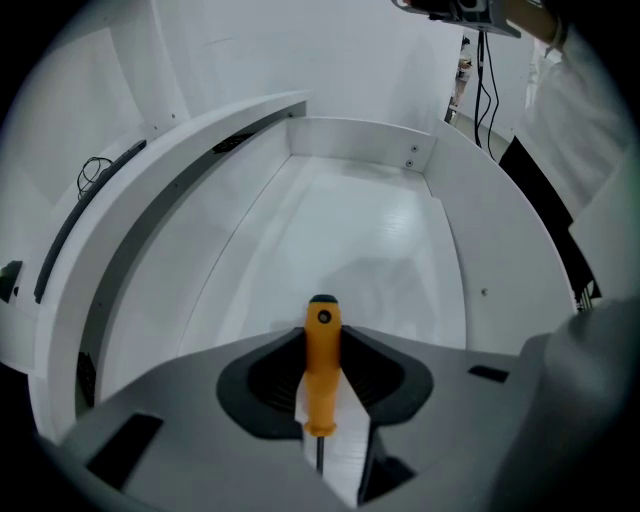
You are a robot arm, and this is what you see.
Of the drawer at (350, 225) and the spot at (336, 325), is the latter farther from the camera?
no

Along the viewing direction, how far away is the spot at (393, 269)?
0.138 m or so.

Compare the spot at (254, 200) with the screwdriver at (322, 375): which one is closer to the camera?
Pretty sure it's the screwdriver at (322, 375).

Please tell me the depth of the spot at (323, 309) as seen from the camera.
Approximately 0.101 m.

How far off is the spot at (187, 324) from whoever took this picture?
Roughly 0.127 m.

